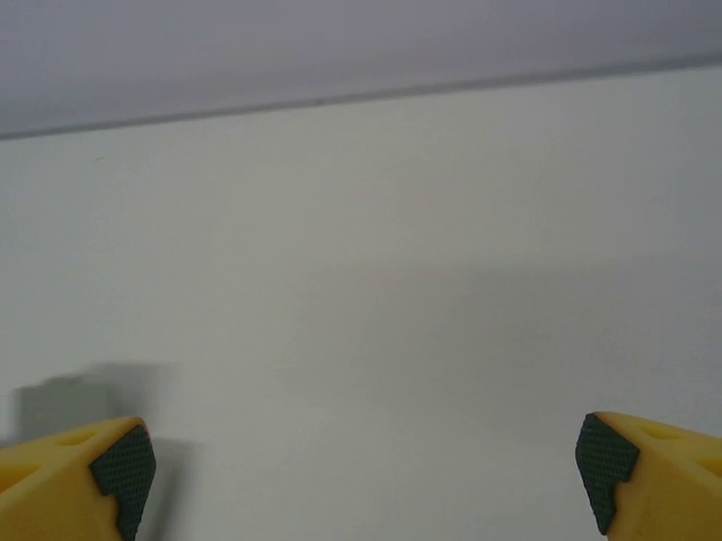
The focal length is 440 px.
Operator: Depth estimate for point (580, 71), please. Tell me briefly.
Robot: From the viewpoint of this photo, point (580, 71) is 35.1cm away.
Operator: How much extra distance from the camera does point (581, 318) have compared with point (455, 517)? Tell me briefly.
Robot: The extra depth of point (581, 318) over point (455, 517) is 4.1cm.
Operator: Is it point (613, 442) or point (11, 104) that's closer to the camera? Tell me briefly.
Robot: Of point (613, 442) and point (11, 104), the camera is closer to point (613, 442).
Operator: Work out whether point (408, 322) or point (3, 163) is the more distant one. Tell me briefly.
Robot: Depth comparison of point (408, 322) and point (3, 163): the farther is point (3, 163).
